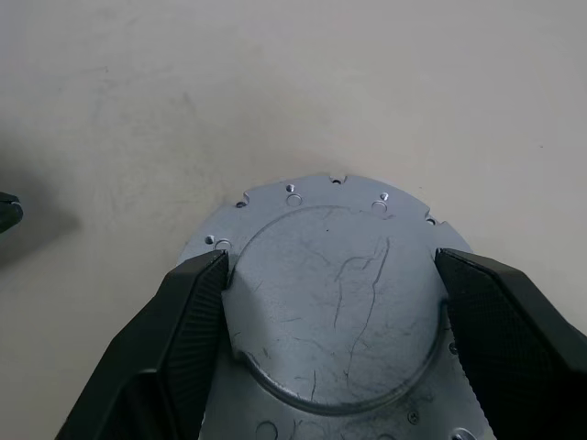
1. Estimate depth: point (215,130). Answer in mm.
About 167mm
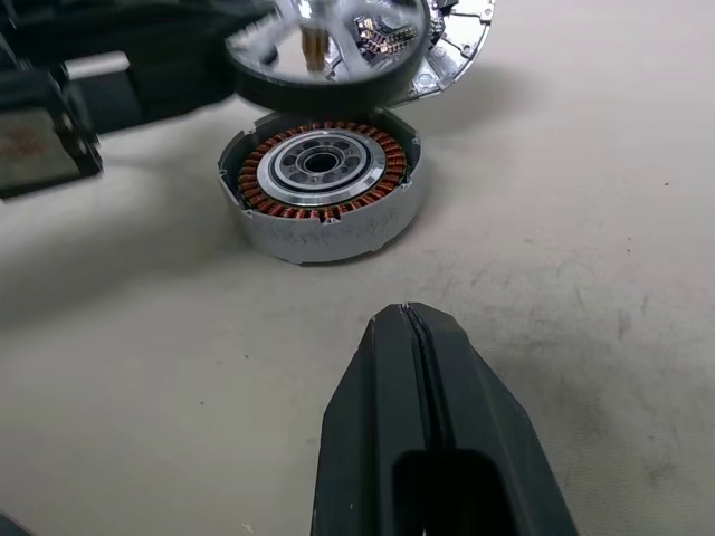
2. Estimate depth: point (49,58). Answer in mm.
About 132mm
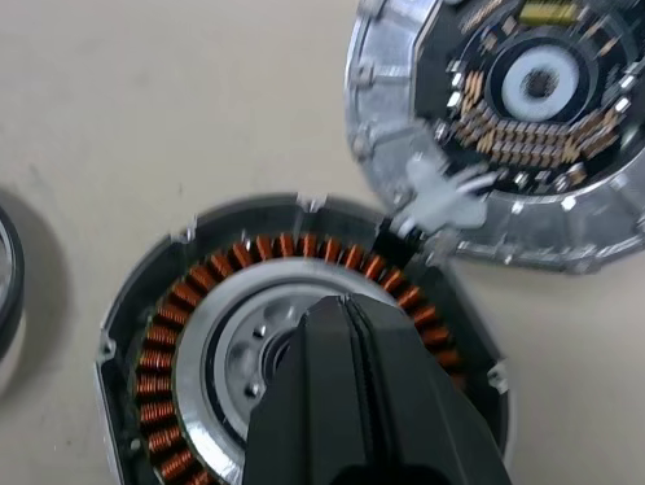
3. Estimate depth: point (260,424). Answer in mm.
About 67mm
